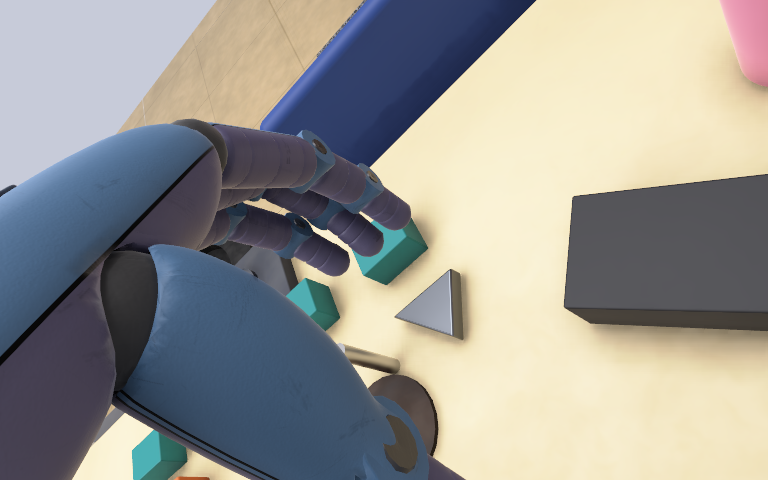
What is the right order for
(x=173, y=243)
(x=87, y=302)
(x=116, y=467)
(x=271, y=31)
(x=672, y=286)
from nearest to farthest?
(x=87, y=302) → (x=173, y=243) → (x=672, y=286) → (x=116, y=467) → (x=271, y=31)

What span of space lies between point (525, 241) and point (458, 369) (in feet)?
0.485

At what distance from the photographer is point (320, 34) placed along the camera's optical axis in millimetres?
2495

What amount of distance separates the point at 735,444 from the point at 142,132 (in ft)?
1.454

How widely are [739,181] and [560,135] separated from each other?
0.673 feet

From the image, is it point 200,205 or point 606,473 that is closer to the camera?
point 200,205

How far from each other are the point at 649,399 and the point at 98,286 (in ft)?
1.487

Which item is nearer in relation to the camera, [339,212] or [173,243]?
[173,243]

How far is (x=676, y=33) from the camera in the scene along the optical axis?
20.62 inches

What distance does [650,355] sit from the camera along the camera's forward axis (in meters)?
0.444

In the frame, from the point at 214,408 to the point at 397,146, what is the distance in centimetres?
66.4

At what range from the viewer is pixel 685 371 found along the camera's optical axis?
424 millimetres

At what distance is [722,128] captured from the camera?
0.467 metres

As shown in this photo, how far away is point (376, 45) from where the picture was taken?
681 mm

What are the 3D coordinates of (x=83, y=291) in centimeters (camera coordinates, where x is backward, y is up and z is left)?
(-7.5, -0.7, 4.2)

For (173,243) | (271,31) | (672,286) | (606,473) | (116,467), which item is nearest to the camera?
(173,243)

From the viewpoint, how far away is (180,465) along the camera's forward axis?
79.3cm

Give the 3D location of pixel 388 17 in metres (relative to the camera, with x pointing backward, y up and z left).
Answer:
(-0.660, 0.271, -0.005)

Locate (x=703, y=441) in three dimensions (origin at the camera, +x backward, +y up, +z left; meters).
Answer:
(-0.402, -0.149, -0.237)

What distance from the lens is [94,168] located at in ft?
0.310

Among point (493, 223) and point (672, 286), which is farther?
point (493, 223)

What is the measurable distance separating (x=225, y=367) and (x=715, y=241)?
400 mm

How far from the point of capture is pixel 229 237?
202 mm
